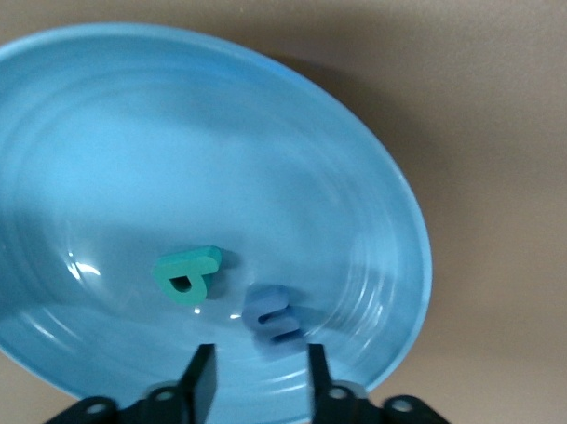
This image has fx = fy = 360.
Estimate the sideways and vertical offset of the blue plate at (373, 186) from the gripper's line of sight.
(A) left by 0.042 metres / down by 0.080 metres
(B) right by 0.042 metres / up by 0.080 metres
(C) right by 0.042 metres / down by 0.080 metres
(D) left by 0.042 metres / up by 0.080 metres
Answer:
(B)
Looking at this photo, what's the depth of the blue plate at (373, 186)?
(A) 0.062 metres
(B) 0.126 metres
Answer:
(B)
